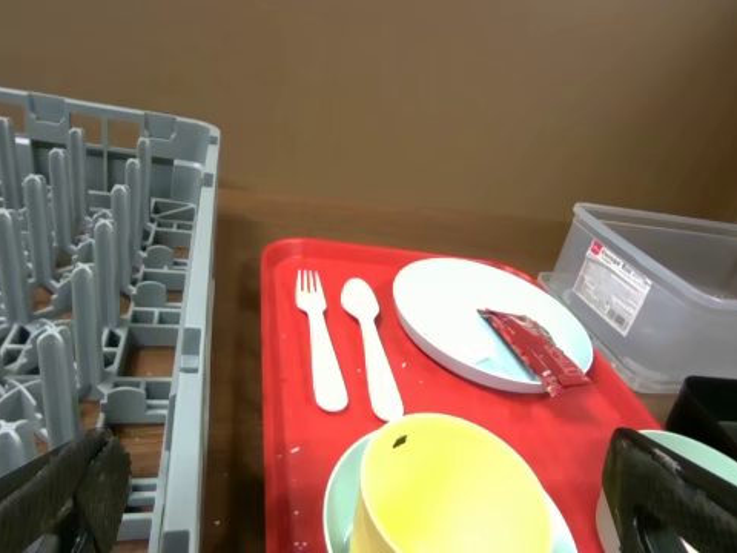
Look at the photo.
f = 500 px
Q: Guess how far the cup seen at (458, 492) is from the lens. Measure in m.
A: About 0.217 m.
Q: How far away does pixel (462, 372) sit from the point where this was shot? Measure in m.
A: The depth is 0.386 m.
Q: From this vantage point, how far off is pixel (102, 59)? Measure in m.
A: Around 0.495 m.
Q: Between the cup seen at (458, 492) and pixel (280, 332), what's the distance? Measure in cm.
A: 20.6 cm
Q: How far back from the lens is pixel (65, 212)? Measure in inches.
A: 15.0 in from the camera.
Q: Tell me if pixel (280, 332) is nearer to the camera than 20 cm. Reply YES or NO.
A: NO
